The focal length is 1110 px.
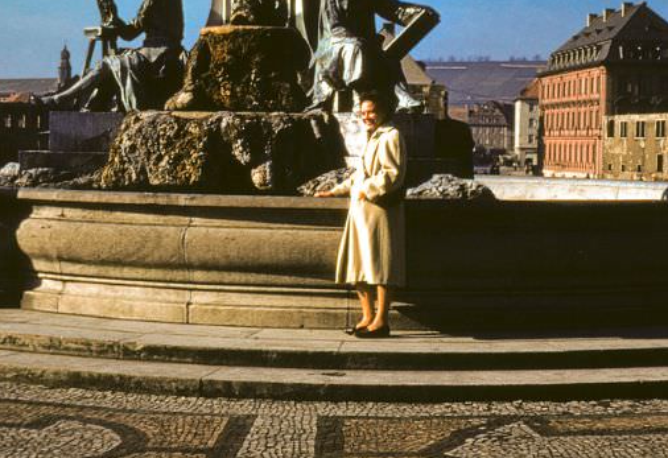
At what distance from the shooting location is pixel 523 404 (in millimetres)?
6184

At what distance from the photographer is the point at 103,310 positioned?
7838mm

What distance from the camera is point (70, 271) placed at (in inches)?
317

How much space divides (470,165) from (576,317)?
143 inches

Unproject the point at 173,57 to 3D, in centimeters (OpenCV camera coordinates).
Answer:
(-192, -206, 1340)

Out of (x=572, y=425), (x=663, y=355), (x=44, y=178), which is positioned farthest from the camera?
(x=44, y=178)

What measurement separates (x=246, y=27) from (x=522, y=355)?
5.85 m

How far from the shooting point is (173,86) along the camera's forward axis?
13.2 m

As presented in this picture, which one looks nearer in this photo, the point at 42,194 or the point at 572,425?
the point at 572,425

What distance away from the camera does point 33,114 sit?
75820 mm

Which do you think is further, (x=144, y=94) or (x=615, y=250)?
(x=144, y=94)

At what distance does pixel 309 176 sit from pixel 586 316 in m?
3.45

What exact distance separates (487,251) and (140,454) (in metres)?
3.04

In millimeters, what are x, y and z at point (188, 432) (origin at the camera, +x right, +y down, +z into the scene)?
(-705, 985, 5488)

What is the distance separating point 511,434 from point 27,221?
13.9 ft

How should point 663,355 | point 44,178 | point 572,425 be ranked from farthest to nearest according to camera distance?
point 44,178
point 663,355
point 572,425

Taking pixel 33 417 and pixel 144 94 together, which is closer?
pixel 33 417

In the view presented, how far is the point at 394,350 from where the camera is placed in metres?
6.68

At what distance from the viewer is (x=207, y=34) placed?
37.4ft

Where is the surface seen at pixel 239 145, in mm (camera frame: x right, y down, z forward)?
(-834, -737, 9889)

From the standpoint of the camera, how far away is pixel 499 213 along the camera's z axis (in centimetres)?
727

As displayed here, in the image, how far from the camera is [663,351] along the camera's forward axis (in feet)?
22.7

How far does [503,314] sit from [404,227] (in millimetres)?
965
